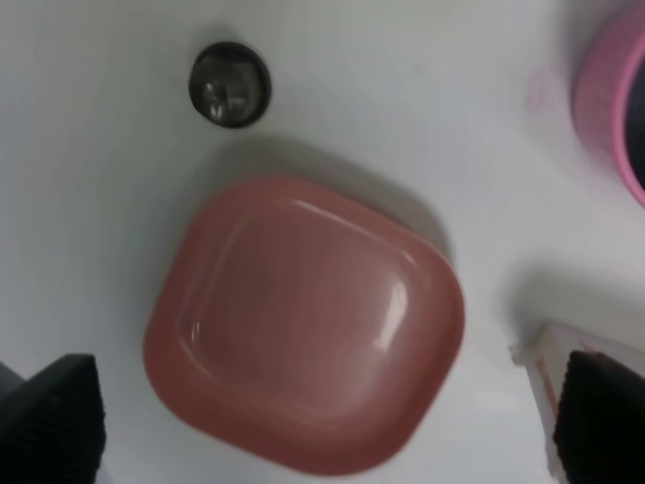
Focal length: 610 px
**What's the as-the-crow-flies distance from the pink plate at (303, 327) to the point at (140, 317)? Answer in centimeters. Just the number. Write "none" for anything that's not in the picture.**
8.1

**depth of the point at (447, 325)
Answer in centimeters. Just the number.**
28.0

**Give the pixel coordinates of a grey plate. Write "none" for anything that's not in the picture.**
none

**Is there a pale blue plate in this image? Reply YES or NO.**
NO

